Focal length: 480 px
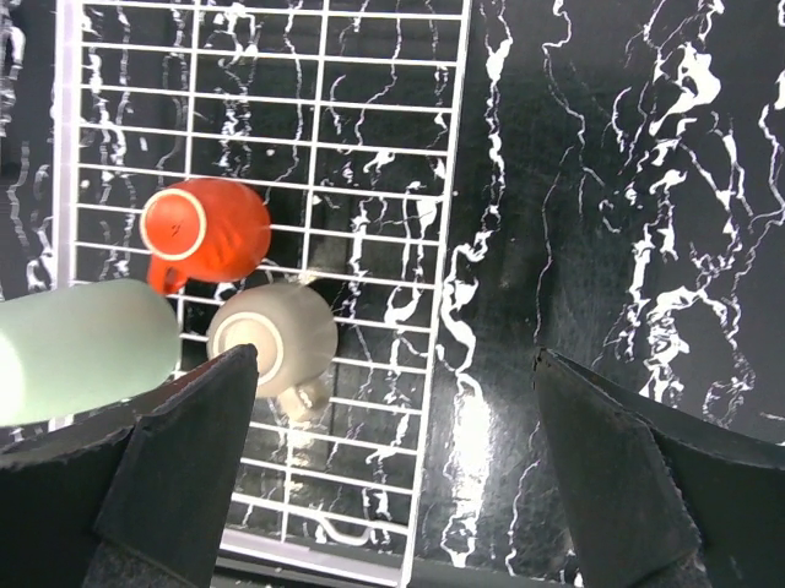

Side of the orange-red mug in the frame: left.
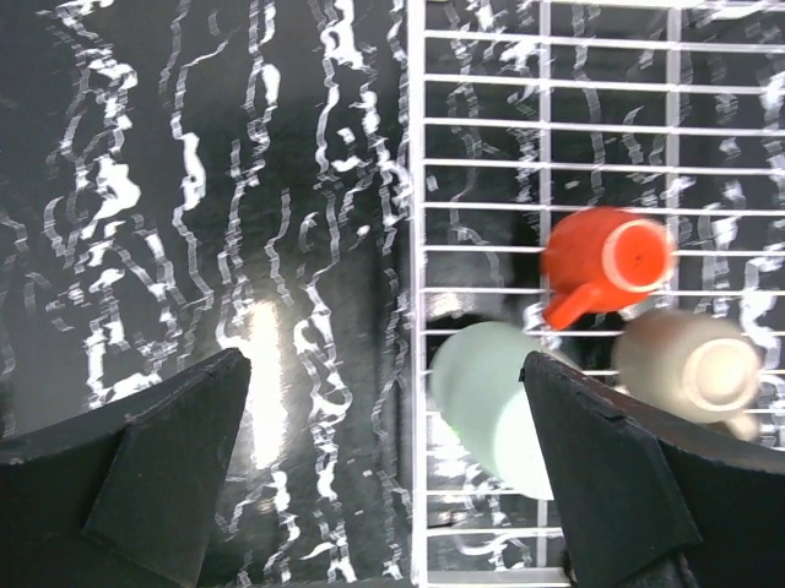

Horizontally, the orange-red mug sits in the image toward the right.
